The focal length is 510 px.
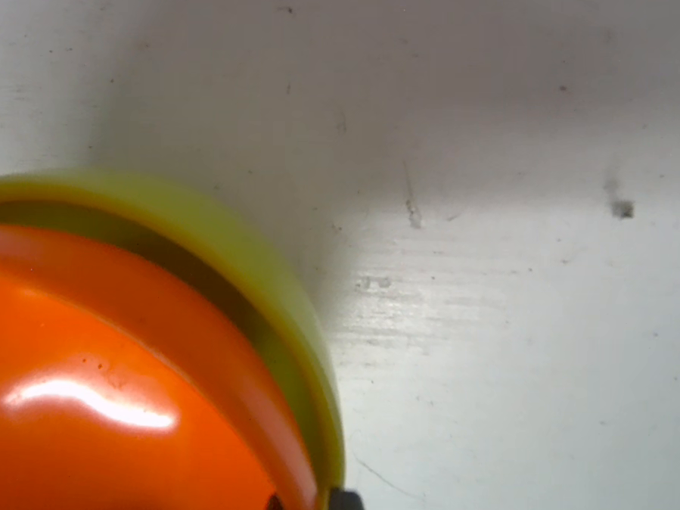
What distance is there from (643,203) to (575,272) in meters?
0.02

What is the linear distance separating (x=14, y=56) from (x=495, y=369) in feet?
0.53

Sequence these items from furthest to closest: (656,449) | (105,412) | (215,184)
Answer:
(656,449) > (215,184) > (105,412)

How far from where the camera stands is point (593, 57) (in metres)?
0.12

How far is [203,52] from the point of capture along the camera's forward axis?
129 millimetres

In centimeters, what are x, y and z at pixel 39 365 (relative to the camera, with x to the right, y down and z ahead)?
(-6.9, 2.3, 11.4)

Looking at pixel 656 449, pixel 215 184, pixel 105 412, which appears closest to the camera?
pixel 105 412

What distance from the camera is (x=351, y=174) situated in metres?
0.14

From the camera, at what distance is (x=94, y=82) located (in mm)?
134

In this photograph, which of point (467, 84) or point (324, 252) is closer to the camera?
point (467, 84)

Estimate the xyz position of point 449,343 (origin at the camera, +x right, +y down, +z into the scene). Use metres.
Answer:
(0.032, 0.024, 0.155)

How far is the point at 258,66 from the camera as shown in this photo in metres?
0.13

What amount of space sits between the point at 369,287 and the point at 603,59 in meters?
0.08

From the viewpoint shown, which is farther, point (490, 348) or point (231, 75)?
point (490, 348)

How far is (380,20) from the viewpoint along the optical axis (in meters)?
0.12

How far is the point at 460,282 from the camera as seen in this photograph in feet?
0.48

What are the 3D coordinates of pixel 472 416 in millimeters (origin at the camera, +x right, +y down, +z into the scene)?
(41, 47, 165)

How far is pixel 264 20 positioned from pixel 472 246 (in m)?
0.08

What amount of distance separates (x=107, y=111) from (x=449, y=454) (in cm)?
14.4

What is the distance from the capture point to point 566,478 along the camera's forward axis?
0.17 m

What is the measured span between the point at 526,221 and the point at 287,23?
0.08 meters

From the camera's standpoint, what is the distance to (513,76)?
0.412 feet
